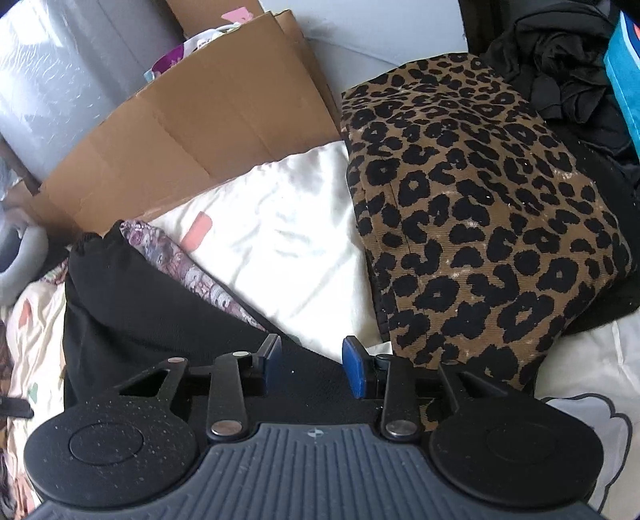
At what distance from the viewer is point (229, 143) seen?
0.40m

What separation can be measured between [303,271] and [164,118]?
0.32 metres

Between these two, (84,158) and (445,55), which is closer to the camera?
(445,55)

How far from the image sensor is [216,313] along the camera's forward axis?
0.26 metres

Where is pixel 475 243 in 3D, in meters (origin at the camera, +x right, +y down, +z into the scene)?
(0.093, -0.017, 0.158)

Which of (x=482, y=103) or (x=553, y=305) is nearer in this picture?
(x=553, y=305)

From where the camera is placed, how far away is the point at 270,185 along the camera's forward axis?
0.35m

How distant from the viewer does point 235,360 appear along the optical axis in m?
0.09

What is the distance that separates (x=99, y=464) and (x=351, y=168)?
0.742 feet

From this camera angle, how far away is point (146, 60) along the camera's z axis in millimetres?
426

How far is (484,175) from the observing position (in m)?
0.17

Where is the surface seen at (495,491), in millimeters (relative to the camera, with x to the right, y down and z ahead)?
(32, 39, 35)

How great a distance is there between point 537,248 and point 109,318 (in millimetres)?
459

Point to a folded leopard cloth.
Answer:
(480, 220)

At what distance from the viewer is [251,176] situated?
38.5cm

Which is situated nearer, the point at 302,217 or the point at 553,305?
the point at 553,305

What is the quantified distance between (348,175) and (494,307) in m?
0.14

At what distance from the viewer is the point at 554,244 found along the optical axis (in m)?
0.14
